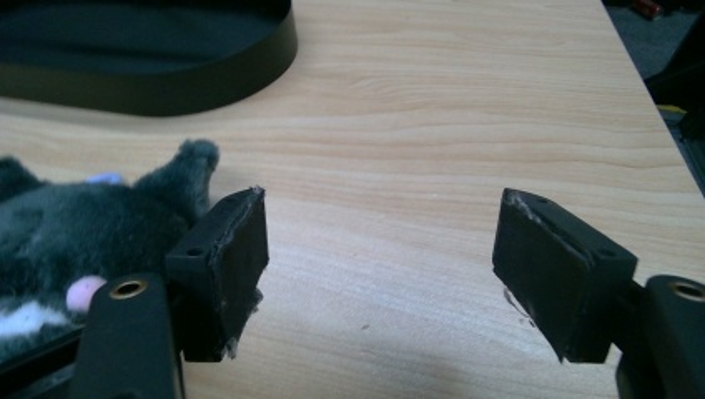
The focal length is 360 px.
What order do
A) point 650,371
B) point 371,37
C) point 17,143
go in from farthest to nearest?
point 371,37, point 17,143, point 650,371

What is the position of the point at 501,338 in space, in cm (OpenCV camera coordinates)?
(5.4, 5.0, 13.0)

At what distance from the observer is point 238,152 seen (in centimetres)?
19.8

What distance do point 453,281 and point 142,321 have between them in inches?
4.53

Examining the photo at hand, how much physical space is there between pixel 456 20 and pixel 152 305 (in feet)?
0.98

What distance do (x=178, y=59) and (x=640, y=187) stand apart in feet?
0.97

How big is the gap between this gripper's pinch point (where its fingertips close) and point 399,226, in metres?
0.05

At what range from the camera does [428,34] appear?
27.5 centimetres

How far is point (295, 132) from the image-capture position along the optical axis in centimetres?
20.6

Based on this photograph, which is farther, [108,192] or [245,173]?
[245,173]

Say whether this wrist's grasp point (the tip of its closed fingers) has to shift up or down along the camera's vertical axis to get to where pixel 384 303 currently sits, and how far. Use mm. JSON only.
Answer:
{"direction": "down", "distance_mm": 34}

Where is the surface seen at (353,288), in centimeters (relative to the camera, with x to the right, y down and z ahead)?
(0.1, 3.6, 14.4)

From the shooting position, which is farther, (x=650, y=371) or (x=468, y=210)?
(x=468, y=210)

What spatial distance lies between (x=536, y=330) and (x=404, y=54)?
20.0 cm

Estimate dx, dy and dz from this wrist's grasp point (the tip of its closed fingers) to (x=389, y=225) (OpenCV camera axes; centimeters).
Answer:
(0.8, 0.5, 5.1)

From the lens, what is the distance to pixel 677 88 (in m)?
0.96

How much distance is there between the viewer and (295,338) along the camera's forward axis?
5.20 inches

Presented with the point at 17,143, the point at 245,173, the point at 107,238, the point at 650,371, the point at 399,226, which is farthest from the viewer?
the point at 17,143

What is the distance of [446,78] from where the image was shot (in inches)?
9.27

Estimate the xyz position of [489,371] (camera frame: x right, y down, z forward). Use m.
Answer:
(0.047, 0.059, 0.123)

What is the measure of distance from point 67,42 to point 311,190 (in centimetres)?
25.9

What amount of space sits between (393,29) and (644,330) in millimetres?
270

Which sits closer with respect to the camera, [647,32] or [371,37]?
[371,37]

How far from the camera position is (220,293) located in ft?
0.23

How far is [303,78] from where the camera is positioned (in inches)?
9.52

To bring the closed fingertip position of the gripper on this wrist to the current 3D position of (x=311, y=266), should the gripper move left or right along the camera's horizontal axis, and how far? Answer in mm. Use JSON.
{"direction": "left", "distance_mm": 26}

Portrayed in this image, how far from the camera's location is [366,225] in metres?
0.16
